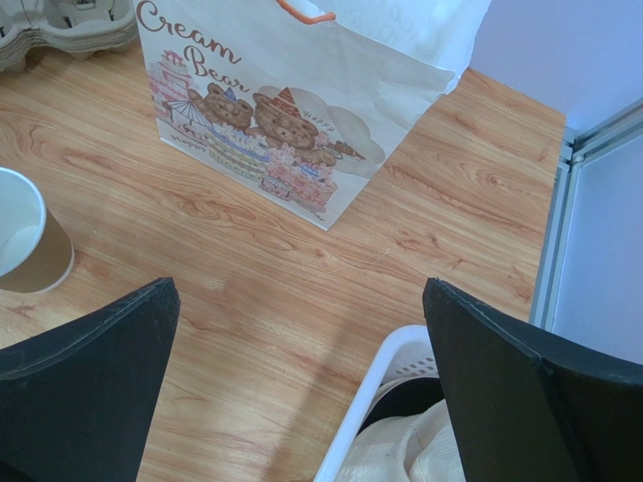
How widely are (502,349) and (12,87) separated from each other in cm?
53.9

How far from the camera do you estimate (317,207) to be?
17.41 inches

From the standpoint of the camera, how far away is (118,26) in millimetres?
419

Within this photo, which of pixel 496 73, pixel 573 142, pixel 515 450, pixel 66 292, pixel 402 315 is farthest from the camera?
pixel 573 142

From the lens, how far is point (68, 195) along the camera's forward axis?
427mm

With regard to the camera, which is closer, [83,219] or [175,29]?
[175,29]

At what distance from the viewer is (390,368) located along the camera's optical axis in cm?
38.1

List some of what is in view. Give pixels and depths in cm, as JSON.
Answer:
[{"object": "white basket", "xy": [362, 412], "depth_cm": 33.9}]

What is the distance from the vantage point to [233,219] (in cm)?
46.4

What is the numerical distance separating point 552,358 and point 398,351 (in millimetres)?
294

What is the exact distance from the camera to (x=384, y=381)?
396 millimetres

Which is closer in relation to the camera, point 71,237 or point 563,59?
point 71,237

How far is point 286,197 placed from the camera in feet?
1.491

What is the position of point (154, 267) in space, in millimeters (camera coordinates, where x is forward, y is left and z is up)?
(430, 169, -27)

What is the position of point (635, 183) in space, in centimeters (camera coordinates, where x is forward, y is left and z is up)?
(55.0, -39.1, 7.1)

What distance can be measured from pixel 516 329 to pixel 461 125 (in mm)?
524

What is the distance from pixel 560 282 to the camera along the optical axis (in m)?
0.598

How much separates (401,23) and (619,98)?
0.391 meters
